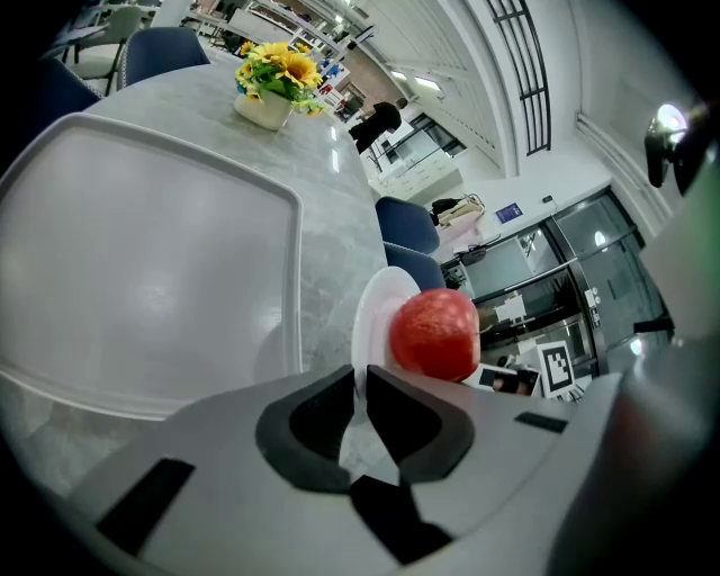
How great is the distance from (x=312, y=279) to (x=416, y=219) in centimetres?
66.0

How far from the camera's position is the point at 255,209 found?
7.11 inches

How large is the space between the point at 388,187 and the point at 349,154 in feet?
11.541

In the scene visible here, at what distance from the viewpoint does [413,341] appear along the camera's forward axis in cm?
12.5

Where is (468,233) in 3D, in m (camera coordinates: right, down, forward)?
(1.854, -0.917, 2.544)

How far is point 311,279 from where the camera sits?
0.228 meters

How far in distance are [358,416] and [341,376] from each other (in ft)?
0.470

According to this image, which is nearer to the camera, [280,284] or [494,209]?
[280,284]

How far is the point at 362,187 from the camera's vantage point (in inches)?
19.63

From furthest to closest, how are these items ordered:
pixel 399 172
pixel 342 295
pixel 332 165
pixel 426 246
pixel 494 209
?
pixel 399 172, pixel 494 209, pixel 426 246, pixel 332 165, pixel 342 295

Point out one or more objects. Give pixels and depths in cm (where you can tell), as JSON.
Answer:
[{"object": "red apple", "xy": [435, 334], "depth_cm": 12.0}, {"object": "plate", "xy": [377, 315], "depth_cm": 13.0}, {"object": "grey tray", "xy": [135, 260]}]

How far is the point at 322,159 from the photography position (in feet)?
1.247

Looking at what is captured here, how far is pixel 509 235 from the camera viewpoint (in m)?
2.238

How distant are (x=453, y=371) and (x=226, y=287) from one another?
209mm

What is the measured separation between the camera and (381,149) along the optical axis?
153.46 inches

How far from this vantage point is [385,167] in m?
3.687

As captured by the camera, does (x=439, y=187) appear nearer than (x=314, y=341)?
No

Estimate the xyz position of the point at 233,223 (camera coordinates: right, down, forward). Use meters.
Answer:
(-0.138, -0.070, 0.155)
